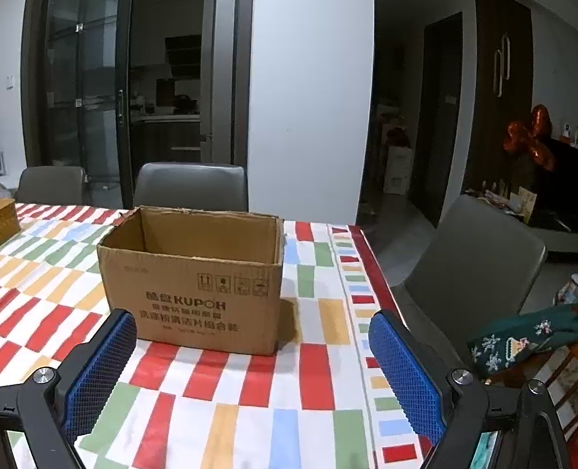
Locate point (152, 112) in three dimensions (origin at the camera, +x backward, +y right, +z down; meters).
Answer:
(-3.432, -1.715, -1.564)

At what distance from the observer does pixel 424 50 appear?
275.1cm

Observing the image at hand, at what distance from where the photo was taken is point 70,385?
6.4 cm

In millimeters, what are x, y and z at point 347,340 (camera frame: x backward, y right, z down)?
(-442, 91, 160)

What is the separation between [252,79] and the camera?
1337 mm

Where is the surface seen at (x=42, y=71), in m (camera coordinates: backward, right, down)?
(-1.332, -1.608, -1.089)

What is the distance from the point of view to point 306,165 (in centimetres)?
152.3

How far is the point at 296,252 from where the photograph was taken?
26.65 inches

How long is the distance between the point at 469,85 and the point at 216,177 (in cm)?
234.9

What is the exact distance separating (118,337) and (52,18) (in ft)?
7.649

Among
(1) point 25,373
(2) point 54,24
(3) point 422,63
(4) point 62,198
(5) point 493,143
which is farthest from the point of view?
(3) point 422,63

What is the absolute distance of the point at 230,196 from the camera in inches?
36.08

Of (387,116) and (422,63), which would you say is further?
(387,116)

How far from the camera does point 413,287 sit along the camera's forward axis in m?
0.891

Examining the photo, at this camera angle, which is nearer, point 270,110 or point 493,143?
point 270,110

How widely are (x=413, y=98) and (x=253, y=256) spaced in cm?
365.2

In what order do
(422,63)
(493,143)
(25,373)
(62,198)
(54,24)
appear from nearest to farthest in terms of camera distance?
(25,373), (62,198), (54,24), (493,143), (422,63)

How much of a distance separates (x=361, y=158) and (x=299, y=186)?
0.350 metres

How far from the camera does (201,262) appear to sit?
1.074 ft

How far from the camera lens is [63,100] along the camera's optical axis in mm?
1446

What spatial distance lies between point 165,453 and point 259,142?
1.410 m

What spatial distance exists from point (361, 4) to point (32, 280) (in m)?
1.658

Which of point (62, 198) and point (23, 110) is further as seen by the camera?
point (23, 110)
